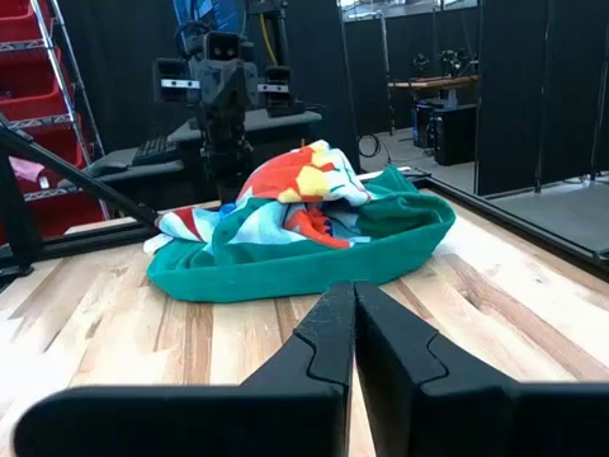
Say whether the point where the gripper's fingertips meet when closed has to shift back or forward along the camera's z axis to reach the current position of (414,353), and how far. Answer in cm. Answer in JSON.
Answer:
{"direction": "back", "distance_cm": 4.3}

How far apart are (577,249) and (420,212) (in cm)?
17.9

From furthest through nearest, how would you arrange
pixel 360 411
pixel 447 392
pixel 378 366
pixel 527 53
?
pixel 527 53
pixel 360 411
pixel 378 366
pixel 447 392

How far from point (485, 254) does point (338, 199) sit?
193mm

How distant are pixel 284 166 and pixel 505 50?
265.1 centimetres

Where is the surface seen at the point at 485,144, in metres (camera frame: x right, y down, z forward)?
(1.255, -0.584, 2.799)

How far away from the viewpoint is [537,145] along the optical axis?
2.85m

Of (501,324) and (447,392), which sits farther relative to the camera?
(501,324)

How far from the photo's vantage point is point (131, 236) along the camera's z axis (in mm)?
696

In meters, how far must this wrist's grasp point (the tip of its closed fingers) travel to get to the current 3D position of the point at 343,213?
0.43

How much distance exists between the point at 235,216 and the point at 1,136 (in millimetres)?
387

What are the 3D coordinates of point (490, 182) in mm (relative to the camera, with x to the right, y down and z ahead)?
(1344, -334, 2916)

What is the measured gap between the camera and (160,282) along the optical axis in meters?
0.48

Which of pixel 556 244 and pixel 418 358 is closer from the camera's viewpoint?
pixel 418 358

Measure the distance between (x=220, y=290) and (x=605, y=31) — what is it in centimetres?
331.0

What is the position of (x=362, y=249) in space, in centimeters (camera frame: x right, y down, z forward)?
(6.2, 2.2, 43.8)

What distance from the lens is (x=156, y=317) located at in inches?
18.17

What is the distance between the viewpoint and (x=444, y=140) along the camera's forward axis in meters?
3.48

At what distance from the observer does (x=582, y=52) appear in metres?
2.66

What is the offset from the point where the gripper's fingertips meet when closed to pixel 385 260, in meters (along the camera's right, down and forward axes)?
(0.075, 0.017, 0.340)

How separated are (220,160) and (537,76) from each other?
9.036 feet

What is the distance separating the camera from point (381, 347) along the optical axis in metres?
0.07

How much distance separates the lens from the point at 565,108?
2.78 m

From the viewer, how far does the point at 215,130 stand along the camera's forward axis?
65.7cm

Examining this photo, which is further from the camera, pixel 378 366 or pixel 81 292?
pixel 81 292

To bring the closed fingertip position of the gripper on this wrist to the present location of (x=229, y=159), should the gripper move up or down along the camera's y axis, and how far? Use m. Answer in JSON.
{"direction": "up", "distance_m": 0.137}

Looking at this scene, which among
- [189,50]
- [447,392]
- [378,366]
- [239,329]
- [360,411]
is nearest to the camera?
[447,392]
